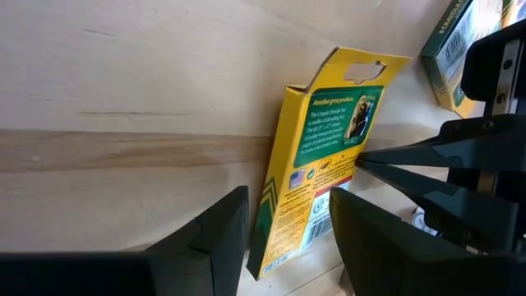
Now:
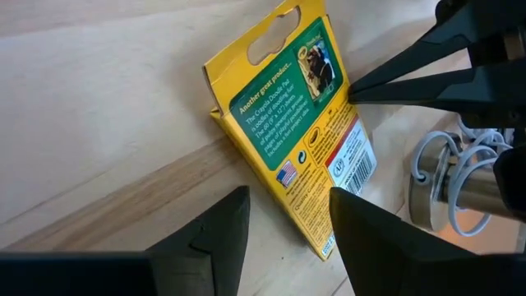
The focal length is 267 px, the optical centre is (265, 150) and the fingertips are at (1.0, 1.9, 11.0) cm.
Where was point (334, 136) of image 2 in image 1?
[332, 177]
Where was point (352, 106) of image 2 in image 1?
[354, 167]
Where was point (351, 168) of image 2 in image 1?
[323, 214]
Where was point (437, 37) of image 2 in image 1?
[443, 151]
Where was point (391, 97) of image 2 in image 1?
[388, 177]
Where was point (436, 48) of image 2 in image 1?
[437, 158]
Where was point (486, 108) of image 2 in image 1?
[446, 218]
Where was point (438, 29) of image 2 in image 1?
[446, 145]
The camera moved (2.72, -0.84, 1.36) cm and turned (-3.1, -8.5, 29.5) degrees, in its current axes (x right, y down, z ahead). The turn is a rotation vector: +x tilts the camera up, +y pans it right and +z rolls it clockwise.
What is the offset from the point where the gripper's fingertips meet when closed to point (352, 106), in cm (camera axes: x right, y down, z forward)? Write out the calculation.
Match in image 1: (354, 167)
Lens distortion: small
Corrected for the turn = (354, 167) rotated by (3.1, 8.5, -29.5) degrees = (392, 94)
Shift in x = 392 - 352 = 40 px
Pixels from centre = 392 - 265 = 127 px
Depth = (focal length * move right - pixels from centre * move ahead) / shift = (267 * 2.72 - 127 * 1.36) / 40 = (726.24 - 172.72) / 40 = 553.52 / 40 = 13.8 cm
Right of the camera = (x - centre x) * depth / focal length = (352 - 265) * 13.8 / 267 = 4.5 cm
Down from the camera = (y - centre y) * depth / focal length = (106 - 150) * 13.8 / 267 = -2.3 cm
Offset = (right, down, depth) - fingertips = (4.5, -2.3, 13.8) - (1.0, 1.9, 11.0) = (3.5, -4.2, 2.8) cm
Is that point where the fingertips would close? no
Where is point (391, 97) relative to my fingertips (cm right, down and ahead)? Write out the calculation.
Match in image 1: (388, 177)
Lens distortion: small
Corrected for the turn = (388, 177) rotated by (3.1, 8.5, -29.5) degrees = (432, 85)
Shift in x = 432 - 391 = 41 px
Pixels from centre = 432 - 265 = 167 px
Depth = (focal length * move right - pixels from centre * move ahead) / shift = (267 * 2.72 - 167 * 1.36) / 41 = (726.24 - 227.12) / 41 = 499.12 / 41 = 12.2 cm
Right of the camera = (x - centre x) * depth / focal length = (391 - 265) * 12.2 / 267 = 5.8 cm
Down from the camera = (y - centre y) * depth / focal length = (97 - 150) * 12.2 / 267 = -2.4 cm
Offset = (right, down, depth) - fingertips = (5.8, -2.4, 12.2) - (1.0, 1.9, 11.0) = (4.8, -4.3, 1.2) cm
Is that point where the fingertips would close? no
